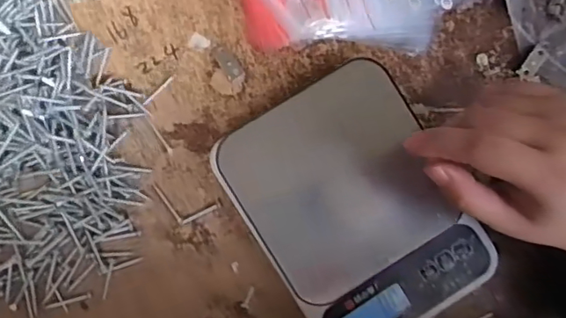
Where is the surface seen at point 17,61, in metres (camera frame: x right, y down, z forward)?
(-0.192, -0.070, 0.401)

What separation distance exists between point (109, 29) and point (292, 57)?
0.141m

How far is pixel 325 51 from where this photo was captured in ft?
1.410

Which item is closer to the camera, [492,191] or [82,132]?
[492,191]

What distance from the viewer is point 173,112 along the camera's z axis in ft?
1.385

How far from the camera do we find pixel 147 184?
16.31 inches

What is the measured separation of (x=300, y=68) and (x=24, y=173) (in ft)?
0.726

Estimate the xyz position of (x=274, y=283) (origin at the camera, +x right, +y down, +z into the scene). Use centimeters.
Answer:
(-0.6, 9.4, 40.8)

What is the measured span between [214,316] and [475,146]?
0.237 meters

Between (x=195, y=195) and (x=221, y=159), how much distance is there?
48 millimetres

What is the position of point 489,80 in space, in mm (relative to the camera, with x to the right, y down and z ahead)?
(164, -62, 434)

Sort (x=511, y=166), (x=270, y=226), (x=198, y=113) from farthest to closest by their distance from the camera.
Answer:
(x=198, y=113) > (x=270, y=226) > (x=511, y=166)

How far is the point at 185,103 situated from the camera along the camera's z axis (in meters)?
0.423

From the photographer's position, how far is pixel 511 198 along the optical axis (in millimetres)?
295

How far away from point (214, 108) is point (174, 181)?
0.208 ft

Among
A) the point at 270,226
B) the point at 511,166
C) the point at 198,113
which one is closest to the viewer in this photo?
the point at 511,166

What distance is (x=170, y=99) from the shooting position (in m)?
0.423

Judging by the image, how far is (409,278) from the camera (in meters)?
0.400

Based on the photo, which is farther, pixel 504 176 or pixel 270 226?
pixel 270 226

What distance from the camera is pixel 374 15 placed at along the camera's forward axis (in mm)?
424

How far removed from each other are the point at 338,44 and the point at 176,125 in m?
0.141

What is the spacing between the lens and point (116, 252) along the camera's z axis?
1.335 feet

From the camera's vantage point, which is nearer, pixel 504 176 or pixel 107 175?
pixel 504 176
